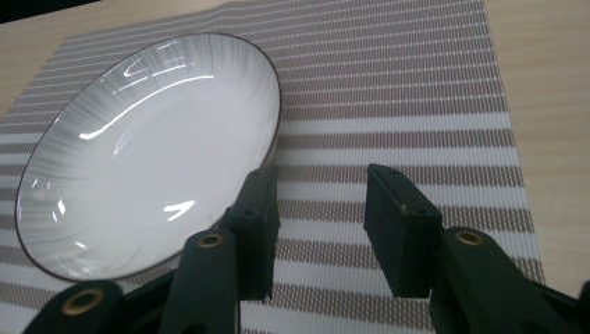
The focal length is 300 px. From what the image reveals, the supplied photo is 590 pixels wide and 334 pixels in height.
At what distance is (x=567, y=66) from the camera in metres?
0.172

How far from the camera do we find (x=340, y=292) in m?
0.146

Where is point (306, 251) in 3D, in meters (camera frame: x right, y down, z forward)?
(0.007, 0.045, 0.161)

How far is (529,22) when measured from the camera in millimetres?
194

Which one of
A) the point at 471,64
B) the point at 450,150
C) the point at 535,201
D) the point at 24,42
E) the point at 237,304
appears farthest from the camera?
the point at 24,42

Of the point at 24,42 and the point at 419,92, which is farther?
the point at 24,42

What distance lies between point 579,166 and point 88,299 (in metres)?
0.198

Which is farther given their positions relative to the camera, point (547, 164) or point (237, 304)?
point (547, 164)

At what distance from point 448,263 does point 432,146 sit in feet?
0.395

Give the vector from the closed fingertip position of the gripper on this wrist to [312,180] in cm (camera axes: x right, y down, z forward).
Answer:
(0.2, 0.1, 6.8)

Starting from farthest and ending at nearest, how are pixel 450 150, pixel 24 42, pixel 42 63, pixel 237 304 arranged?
pixel 24 42, pixel 42 63, pixel 450 150, pixel 237 304

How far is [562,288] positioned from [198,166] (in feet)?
0.670

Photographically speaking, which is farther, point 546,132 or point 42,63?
point 42,63

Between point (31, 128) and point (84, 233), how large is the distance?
181mm

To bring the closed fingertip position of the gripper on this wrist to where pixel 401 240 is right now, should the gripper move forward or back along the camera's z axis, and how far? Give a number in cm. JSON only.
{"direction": "back", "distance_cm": 3.8}

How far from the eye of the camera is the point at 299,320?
0.145 meters

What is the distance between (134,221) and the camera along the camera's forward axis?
0.201 meters

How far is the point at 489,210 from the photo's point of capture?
14.6 centimetres

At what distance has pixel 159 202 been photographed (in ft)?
0.674

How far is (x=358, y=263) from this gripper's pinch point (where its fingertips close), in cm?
6.1

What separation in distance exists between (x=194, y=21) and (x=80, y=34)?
0.572ft

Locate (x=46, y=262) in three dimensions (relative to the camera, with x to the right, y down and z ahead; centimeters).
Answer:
(-13.6, 5.3, 16.5)

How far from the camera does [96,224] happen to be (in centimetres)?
20.0

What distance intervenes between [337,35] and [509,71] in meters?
0.122

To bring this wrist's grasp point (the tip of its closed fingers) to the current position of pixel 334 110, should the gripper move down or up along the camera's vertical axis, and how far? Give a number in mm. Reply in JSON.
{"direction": "up", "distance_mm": 44}

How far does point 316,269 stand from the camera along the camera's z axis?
155 mm

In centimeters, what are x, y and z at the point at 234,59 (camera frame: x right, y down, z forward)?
(-4.4, -7.9, 22.2)
